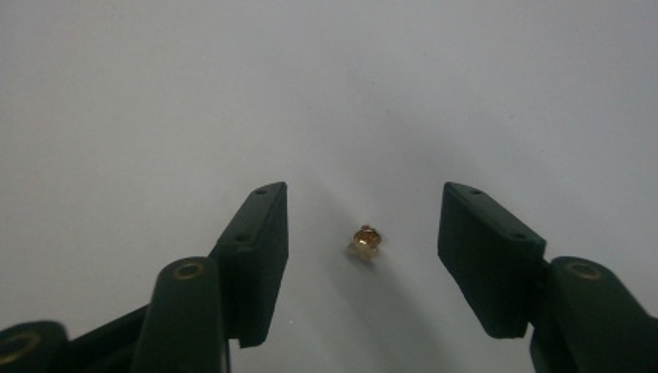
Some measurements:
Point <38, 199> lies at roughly 14.3 centimetres from the camera.
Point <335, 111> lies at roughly 15.4 centimetres from the camera.
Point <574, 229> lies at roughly 13.9 centimetres from the camera.
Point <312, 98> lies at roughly 15.5 centimetres from the camera.
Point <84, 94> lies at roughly 15.6 centimetres from the camera.
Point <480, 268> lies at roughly 8.1 centimetres from the camera.
